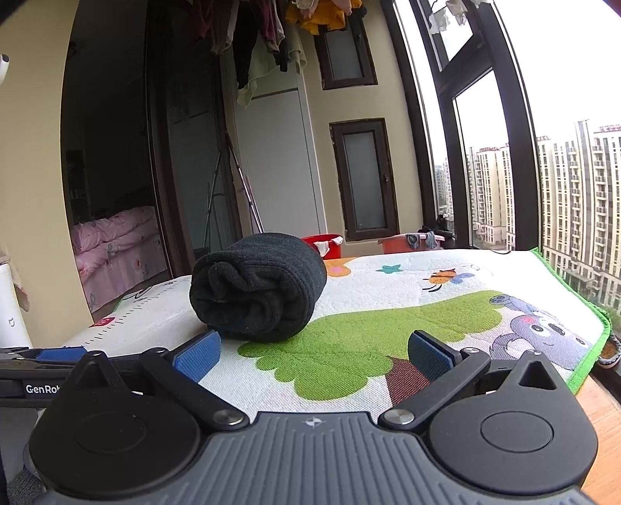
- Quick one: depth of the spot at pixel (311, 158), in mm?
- Looks like 2199 millimetres.
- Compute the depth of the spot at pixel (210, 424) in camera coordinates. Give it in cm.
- Roughly 5.4 centimetres from the viewpoint.
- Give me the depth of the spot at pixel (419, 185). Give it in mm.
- 2169 millimetres, roughly.
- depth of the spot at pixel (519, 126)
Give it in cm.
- It's 72.0 centimetres away.
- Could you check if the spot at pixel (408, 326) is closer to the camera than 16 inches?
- yes
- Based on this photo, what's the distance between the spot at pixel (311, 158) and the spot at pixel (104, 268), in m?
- That's roughly 1.717 metres.
